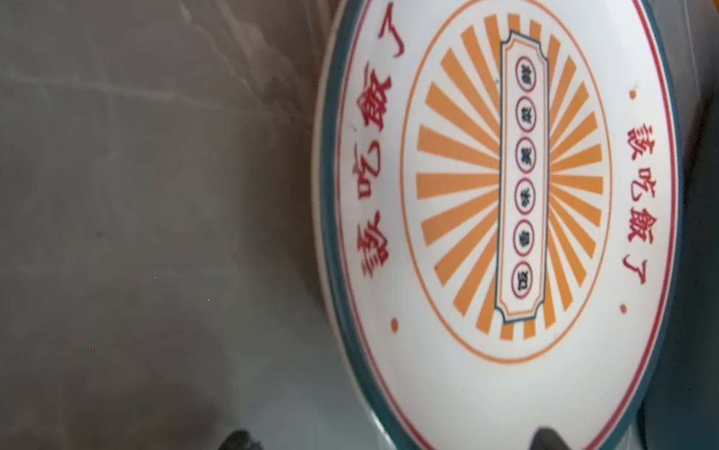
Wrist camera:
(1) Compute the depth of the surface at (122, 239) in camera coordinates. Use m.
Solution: About 0.098 m
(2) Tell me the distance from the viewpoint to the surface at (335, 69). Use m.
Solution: About 0.100 m
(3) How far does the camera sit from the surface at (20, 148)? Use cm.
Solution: About 8.8 cm
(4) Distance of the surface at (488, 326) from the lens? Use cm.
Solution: About 15.2 cm
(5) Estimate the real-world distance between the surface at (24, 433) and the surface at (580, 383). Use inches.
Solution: About 6.4 in
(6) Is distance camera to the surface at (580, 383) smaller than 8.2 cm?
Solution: No
